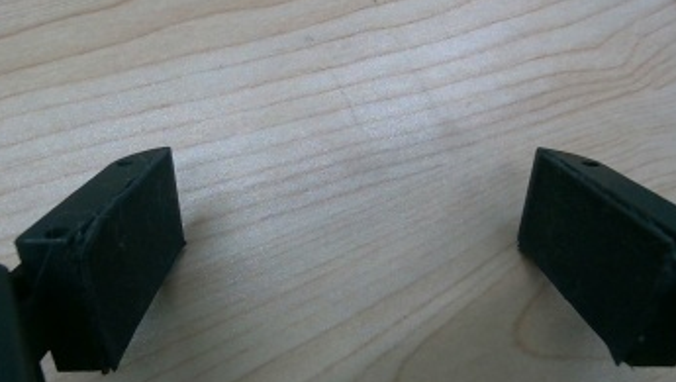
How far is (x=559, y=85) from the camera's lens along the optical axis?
12.1 centimetres

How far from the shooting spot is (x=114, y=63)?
0.385ft

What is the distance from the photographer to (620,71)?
12.4 cm

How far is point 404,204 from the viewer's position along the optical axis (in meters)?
0.105

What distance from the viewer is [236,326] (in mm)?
92

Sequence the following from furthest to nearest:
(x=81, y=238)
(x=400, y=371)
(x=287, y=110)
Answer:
(x=287, y=110) → (x=400, y=371) → (x=81, y=238)

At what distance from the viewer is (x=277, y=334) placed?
0.301 ft

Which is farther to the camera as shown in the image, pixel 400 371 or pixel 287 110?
pixel 287 110

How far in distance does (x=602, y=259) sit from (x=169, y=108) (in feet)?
0.338

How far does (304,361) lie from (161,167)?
1.95 inches

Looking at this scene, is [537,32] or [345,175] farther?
[537,32]

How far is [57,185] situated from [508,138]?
0.115 metres

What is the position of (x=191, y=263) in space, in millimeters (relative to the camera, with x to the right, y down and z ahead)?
(-34, 17, 97)

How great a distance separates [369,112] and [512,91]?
41 millimetres

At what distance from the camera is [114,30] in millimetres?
122

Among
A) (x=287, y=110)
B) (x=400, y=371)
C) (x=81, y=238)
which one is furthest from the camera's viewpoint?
(x=287, y=110)

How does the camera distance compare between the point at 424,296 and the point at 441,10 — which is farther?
the point at 441,10

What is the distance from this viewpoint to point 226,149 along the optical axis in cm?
10.8

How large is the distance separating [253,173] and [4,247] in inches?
2.35

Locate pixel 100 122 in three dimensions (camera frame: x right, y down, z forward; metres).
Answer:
(-0.063, -0.018, 0.110)

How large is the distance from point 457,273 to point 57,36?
0.128 metres

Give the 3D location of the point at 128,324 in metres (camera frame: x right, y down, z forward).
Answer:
(-0.035, 0.022, 0.070)

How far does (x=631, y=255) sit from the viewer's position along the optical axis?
6.2 cm
